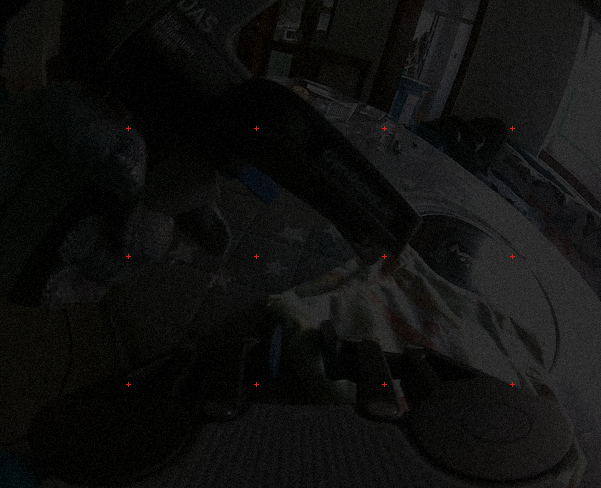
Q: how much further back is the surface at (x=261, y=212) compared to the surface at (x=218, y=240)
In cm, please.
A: About 12.6 cm
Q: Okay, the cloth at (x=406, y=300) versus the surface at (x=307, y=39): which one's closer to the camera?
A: The cloth at (x=406, y=300)
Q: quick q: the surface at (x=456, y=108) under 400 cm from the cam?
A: Yes
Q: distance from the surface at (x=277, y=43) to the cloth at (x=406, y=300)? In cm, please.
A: About 334.1 cm
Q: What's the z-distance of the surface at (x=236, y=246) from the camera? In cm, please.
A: About 22.5 cm
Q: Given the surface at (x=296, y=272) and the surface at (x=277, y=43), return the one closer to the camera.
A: The surface at (x=296, y=272)
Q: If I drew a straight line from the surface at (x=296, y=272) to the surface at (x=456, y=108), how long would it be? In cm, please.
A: About 229.8 cm
